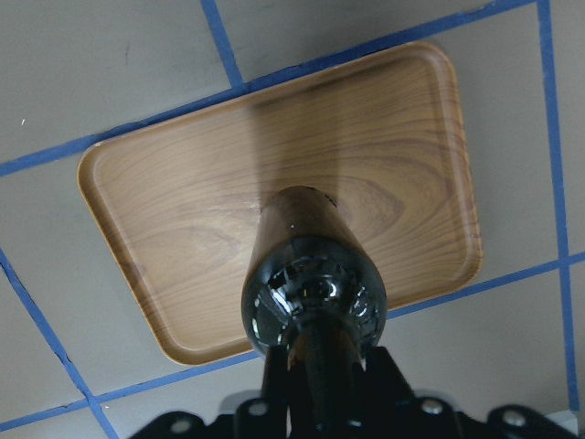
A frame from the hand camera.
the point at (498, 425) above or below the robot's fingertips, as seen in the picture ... below
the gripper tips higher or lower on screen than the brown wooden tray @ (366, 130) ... lower
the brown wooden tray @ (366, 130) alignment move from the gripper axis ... right: 0.045 metres and up: 0.110 metres
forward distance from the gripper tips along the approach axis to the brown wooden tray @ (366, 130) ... 0.200 metres
